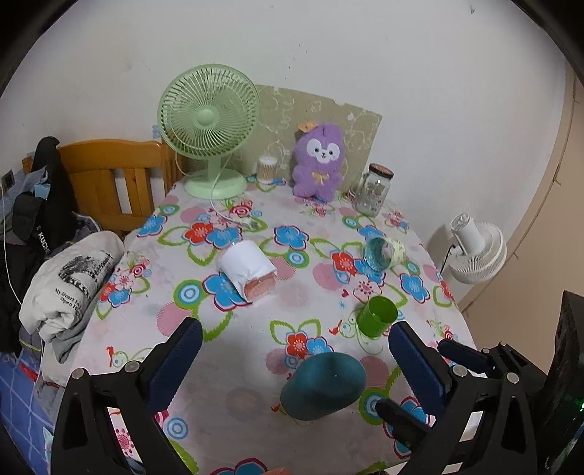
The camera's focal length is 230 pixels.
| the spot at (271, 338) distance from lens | 29.3 cm |
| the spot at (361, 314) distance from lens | 33.2 cm |
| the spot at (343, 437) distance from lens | 20.1 cm |
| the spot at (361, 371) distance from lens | 17.1 cm |
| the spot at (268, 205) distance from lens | 54.8 cm |
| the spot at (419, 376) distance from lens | 7.4 cm |
